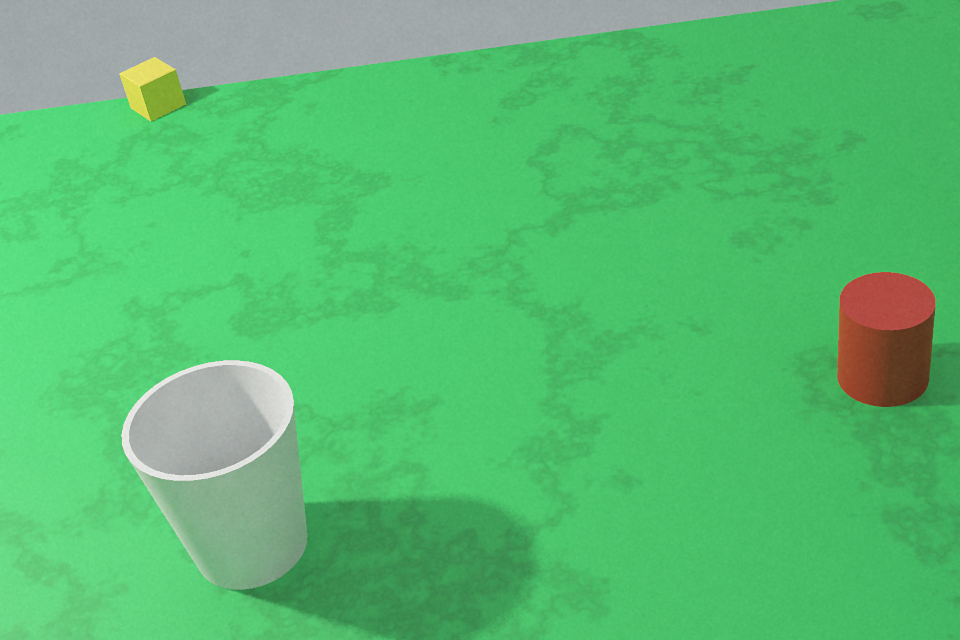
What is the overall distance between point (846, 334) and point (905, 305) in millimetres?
29

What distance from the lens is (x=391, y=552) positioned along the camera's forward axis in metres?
0.634

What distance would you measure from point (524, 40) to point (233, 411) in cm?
217.7

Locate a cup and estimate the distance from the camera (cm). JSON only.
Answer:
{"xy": [234, 503], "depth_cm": 58.5}

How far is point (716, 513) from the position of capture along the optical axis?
0.626 metres

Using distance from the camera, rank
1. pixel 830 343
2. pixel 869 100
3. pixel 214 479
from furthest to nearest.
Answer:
pixel 869 100 → pixel 830 343 → pixel 214 479

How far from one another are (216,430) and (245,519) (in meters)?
0.061

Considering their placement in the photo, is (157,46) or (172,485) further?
(157,46)

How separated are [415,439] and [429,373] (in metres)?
0.048

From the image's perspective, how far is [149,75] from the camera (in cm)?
95.6

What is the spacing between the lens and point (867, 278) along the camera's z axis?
664 millimetres

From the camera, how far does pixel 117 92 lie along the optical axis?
2784 mm

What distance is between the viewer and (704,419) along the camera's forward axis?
67.3cm

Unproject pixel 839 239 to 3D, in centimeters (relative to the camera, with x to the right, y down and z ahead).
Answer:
(19.2, -4.3, 76.5)

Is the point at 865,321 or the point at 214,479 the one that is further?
the point at 865,321

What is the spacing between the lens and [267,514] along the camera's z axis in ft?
1.970

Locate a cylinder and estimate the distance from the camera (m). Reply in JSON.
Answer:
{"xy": [885, 338], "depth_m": 0.638}

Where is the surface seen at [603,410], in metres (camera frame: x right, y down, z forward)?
(0.059, 0.043, 0.687)

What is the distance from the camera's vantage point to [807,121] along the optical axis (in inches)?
33.78
